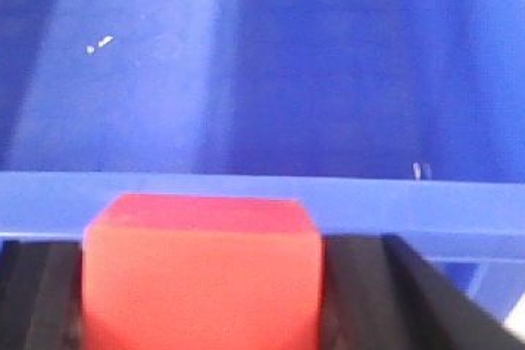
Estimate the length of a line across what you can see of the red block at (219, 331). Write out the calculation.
Real span ≈ 3.2 cm
Edge pixels: (82, 327), (318, 334)
Apparent span = √((318 − 82)² + (334 − 327)²) = 236 px
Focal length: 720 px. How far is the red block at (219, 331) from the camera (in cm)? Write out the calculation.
Distance from the camera = focal length × real span ÷ apparent span = 720 × 3.2 ÷ 236 = 9.8 cm
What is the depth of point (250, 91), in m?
0.462
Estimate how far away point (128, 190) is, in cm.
21.4
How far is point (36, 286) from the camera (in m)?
0.095
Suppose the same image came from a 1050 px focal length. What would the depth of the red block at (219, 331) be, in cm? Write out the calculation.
Distance from the camera = focal length × real span ÷ apparent span = 1050 × 3.2 ÷ 236 = 14.2 cm
